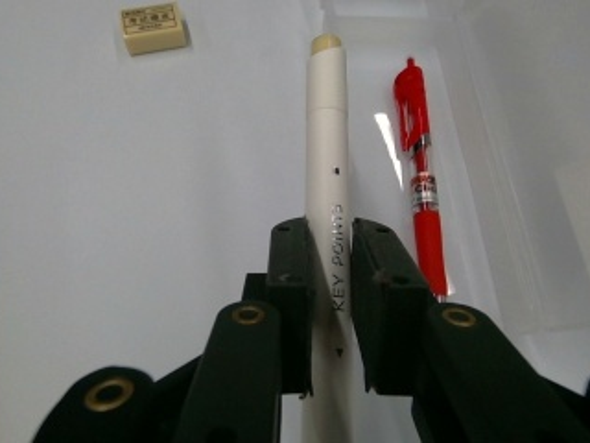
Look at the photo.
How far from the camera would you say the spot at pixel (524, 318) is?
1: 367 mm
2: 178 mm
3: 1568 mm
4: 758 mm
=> 2
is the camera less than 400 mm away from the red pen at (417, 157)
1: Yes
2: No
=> 1
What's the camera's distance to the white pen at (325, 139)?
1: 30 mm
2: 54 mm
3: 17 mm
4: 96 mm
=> 4
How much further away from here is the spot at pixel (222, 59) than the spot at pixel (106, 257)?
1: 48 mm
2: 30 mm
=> 1
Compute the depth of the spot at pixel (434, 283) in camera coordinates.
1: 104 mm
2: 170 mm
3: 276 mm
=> 2
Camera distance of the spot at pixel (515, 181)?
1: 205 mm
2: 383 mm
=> 1
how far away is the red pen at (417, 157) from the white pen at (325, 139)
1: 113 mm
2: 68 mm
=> 1
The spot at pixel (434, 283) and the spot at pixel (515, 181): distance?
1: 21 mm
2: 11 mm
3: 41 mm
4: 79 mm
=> 4
